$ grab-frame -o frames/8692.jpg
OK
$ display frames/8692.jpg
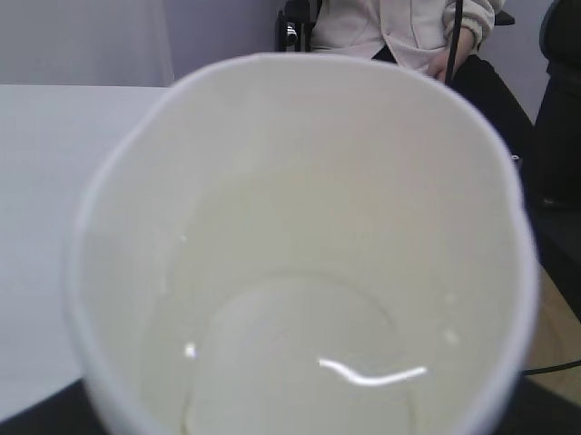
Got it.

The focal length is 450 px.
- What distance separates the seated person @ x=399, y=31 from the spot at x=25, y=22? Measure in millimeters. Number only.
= 820
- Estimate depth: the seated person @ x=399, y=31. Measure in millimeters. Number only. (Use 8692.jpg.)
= 1118
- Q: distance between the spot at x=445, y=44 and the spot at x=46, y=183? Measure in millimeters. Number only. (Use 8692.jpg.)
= 1008
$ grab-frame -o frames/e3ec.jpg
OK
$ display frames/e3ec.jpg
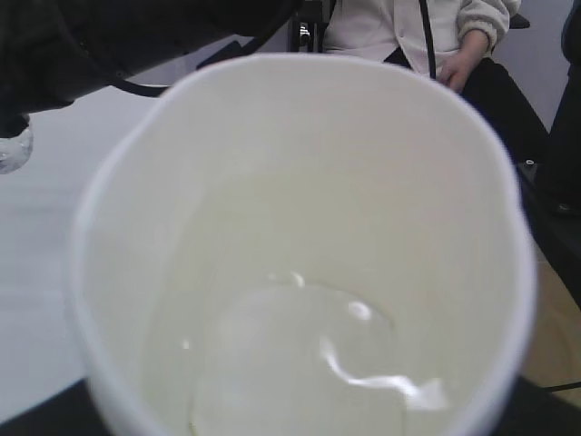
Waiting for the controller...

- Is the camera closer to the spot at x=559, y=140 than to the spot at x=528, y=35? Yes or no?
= yes
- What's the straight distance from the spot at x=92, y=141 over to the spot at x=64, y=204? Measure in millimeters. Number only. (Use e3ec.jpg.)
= 127
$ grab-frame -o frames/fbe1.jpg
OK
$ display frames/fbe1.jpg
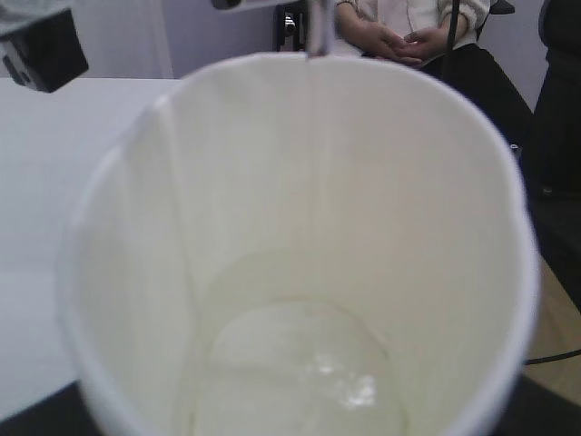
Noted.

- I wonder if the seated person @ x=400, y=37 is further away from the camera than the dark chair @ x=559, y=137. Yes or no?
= yes
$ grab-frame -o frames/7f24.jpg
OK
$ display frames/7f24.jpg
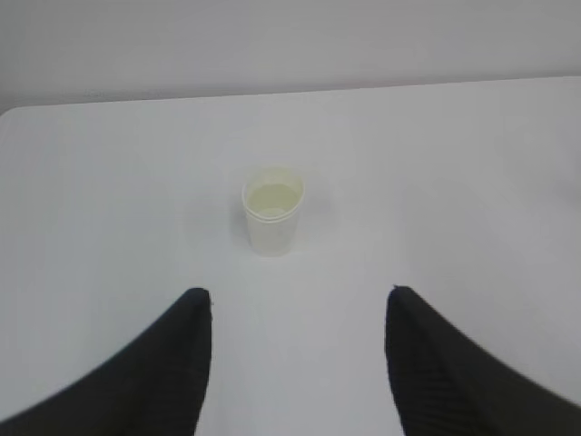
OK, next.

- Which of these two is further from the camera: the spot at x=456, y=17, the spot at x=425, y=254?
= spot at x=456, y=17
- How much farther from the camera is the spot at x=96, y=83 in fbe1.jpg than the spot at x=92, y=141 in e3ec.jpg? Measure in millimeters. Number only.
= 150
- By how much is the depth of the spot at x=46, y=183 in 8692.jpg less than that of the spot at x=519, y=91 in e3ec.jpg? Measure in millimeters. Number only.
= 854
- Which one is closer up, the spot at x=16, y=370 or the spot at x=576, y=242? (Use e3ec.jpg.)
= spot at x=16, y=370
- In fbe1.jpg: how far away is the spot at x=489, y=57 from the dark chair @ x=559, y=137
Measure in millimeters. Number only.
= 1095
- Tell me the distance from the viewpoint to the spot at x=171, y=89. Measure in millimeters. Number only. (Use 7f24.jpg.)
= 729
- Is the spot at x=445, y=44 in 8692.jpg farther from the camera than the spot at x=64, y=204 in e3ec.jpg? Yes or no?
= yes
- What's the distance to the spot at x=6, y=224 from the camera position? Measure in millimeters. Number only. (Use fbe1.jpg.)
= 399
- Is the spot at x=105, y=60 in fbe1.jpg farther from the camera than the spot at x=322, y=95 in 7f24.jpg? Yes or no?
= yes
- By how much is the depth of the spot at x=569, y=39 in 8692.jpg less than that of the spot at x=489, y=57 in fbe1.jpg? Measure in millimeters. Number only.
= 996
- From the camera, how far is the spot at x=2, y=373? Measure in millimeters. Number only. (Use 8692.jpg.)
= 271
